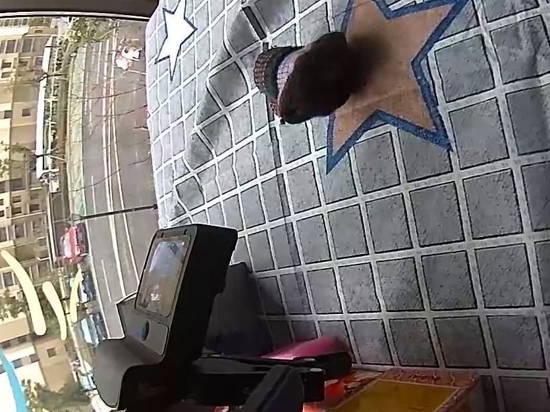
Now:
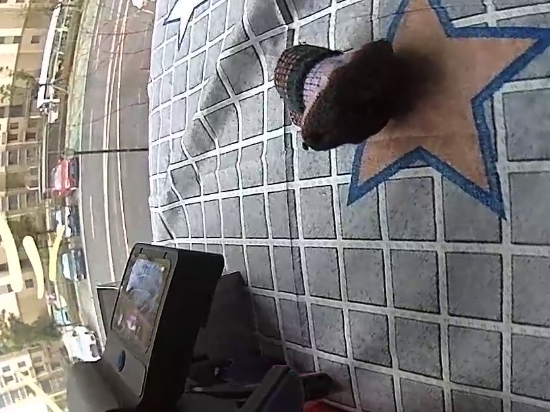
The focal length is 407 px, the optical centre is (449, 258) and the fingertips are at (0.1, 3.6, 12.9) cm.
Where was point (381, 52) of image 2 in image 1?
[336, 41]
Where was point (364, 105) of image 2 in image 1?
[329, 84]
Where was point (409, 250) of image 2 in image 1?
[380, 198]
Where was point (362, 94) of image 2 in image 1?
[325, 74]
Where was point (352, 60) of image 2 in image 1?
[312, 48]
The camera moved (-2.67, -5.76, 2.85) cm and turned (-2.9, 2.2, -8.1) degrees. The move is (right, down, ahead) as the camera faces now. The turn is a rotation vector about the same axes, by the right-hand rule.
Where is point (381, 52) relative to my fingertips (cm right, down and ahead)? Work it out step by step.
Same point in image 1: (336, 41)
Lens distortion: too large to triangulate
Depth ≈ 20.1 cm
Right of the camera ≈ -3.7 cm
Down from the camera ≈ -11.3 cm
From the fingertips = (right, down, depth) − fingertips = (-3.7, -11.3, 20.1) − (0.1, 3.6, 12.9) = (-3.8, -14.9, 7.2) cm
Would the fingertips close on that exact spot? no
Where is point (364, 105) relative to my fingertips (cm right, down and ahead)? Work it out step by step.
Same point in image 1: (329, 84)
Lens distortion: too large to triangulate
Depth ≈ 21.0 cm
Right of the camera ≈ -4.6 cm
Down from the camera ≈ -8.5 cm
From the fingertips = (right, down, depth) − fingertips = (-4.6, -8.5, 21.0) − (0.1, 3.6, 12.9) = (-4.7, -12.1, 8.1) cm
Would the fingertips close on that exact spot? no
